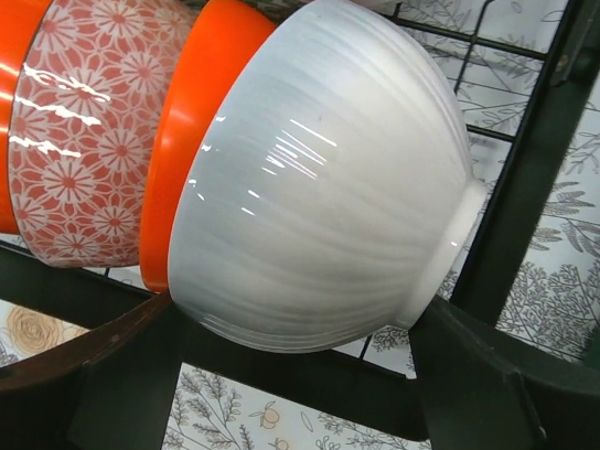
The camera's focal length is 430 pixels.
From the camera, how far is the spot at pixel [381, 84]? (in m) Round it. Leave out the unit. 0.10
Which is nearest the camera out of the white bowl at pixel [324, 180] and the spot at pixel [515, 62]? white bowl at pixel [324, 180]
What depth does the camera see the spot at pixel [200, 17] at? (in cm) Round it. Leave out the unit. 13
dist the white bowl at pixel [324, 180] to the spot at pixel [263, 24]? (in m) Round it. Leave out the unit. 0.07
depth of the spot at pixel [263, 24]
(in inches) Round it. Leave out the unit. 6
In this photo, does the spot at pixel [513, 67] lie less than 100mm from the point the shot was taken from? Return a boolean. False
